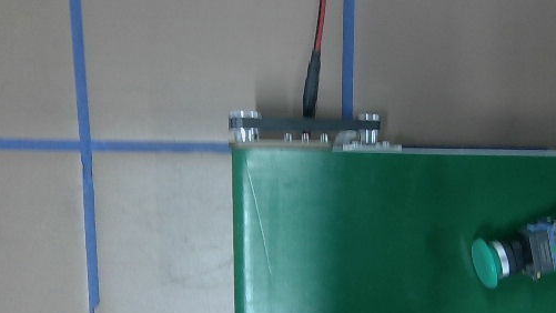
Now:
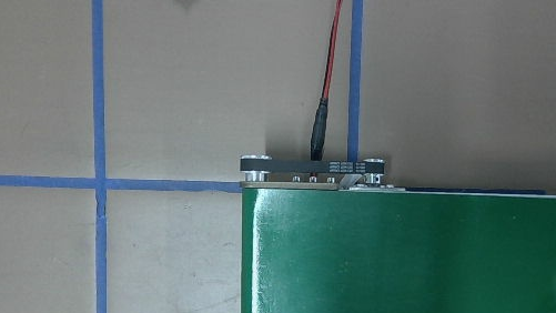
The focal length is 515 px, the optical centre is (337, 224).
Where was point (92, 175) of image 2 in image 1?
[76, 137]
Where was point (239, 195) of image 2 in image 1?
[229, 156]
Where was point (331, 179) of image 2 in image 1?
[324, 137]
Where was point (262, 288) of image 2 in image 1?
[254, 253]
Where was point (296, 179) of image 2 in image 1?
[288, 137]
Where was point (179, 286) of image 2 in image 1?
[170, 252]
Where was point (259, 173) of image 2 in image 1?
[248, 132]
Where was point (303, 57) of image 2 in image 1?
[293, 8]
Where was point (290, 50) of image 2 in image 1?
[279, 1]
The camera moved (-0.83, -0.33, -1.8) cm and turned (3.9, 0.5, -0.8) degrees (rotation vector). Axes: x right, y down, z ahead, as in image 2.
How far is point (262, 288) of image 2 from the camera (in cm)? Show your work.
Match in image 1: (254, 253)
Lens distortion: small
Corrected for the turn = (254, 253) rotated by (-3.9, -0.5, 0.8) degrees = (248, 287)
Shift in x = 248 − 262 = -14 px
Pixels from centre = 248 − 337 = -89 px
Depth = (focal length × move right − pixels from centre × move ahead) ÷ shift = (515 × (-0.83) − (-89) × (-1.8)) ÷ (-14) = (-427.45 − 160.2) ÷ (-14) = -587.65 ÷ (-14) = 42.0 cm
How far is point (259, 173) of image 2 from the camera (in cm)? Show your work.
Match in image 1: (248, 132)
Lens distortion: small
Corrected for the turn = (248, 132) rotated by (-3.9, -0.5, 0.8) degrees = (245, 166)
Shift in x = 245 − 259 = -14 px
Pixels from centre = 245 − 337 = -92 px
Depth = (focal length × move right − pixels from centre × move ahead) ÷ shift = (515 × (-0.83) − (-92) × (-1.8)) ÷ (-14) = (-427.45 − 165.6) ÷ (-14) = -593.05 ÷ (-14) = 42.4 cm
